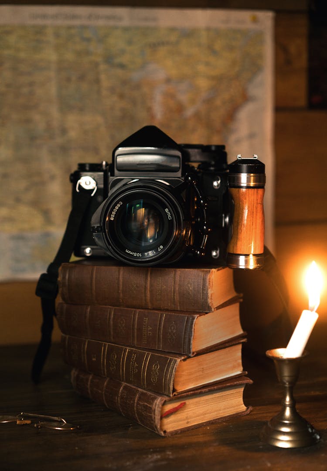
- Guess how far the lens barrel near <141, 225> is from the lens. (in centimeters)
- I'd estimate 94.3 centimeters.
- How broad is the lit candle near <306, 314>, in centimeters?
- roughly 1.7 centimeters
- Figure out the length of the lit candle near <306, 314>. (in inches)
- Around 3.9 inches, longest side.
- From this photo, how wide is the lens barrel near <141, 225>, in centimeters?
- About 9.1 centimeters.
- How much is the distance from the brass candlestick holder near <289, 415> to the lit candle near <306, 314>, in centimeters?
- About 10.8 centimeters, straight-line.
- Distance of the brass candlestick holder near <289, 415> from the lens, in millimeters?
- Its depth is about 861 millimeters.
